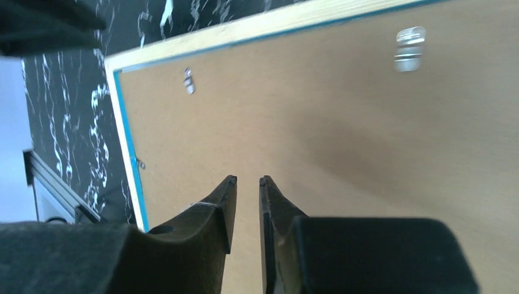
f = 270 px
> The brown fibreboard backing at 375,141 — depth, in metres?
About 0.17 metres
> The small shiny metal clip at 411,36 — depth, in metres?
About 0.15 metres
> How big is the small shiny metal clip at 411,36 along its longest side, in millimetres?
About 23 millimetres
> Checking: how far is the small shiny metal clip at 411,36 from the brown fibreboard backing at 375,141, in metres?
About 0.06 metres
